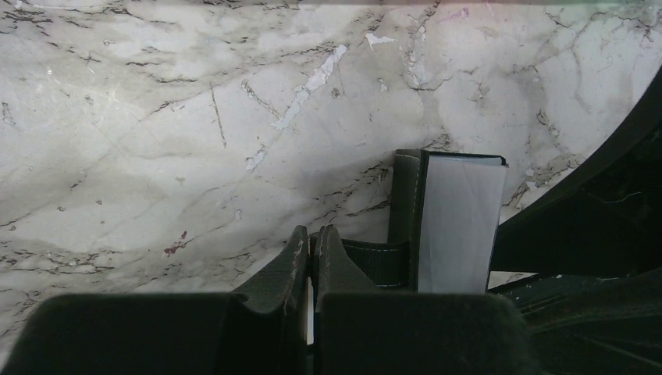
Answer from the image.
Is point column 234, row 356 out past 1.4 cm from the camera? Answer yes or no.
Yes.
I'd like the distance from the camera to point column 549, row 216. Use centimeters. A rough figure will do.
The depth is 15 cm.
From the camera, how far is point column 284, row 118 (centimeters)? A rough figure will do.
I'd say 18 cm.
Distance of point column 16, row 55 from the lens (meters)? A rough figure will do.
0.14 m or so.
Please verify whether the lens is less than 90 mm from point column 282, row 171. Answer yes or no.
No.
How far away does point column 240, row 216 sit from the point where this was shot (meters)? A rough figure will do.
I'd say 0.18 m.
